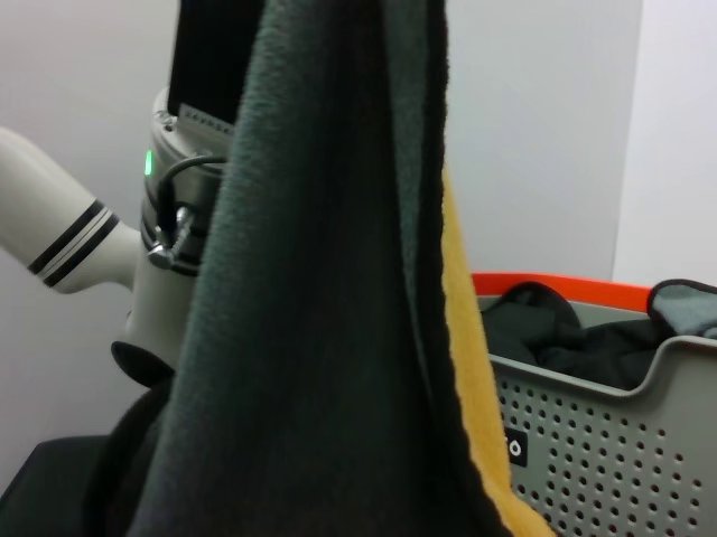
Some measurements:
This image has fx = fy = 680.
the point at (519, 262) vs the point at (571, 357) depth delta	0.331 meters.
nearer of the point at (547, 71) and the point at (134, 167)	The point at (134, 167).
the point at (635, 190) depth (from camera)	0.803 meters.
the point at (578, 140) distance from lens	0.799 meters.
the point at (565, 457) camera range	0.401 meters.
